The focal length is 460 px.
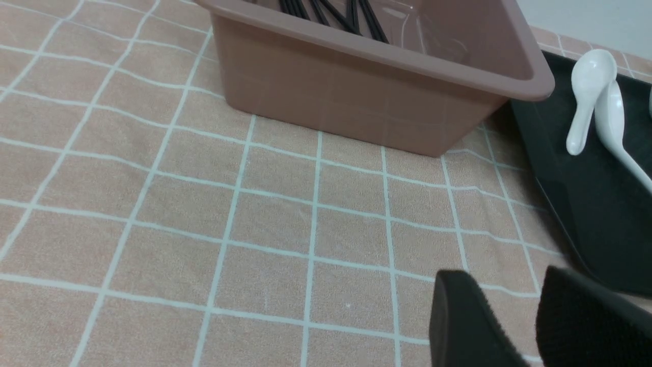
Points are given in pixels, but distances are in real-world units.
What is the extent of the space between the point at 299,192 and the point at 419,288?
3.64 inches

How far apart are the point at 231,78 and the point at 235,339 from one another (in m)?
0.153

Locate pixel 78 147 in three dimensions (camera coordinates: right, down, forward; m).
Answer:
(-0.140, -0.023, 0.261)

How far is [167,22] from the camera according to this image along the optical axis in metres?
0.359

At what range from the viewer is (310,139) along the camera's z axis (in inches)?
12.53

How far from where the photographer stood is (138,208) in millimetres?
247

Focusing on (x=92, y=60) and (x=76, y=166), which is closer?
(x=76, y=166)

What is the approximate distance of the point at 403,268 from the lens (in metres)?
0.275

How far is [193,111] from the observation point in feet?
0.999

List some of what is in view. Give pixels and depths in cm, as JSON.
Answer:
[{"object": "pink tablecloth", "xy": [203, 203], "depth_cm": 26.0}]

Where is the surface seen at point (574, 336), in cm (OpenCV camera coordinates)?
(5.5, 3.3, 10.3)

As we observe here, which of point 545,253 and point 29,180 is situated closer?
point 29,180

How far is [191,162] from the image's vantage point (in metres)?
0.277

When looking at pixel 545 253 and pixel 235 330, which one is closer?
pixel 235 330

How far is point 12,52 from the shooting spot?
29.3cm

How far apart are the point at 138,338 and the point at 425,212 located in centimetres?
19.1

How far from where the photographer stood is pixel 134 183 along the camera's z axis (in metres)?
0.256

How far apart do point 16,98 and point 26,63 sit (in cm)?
3.3
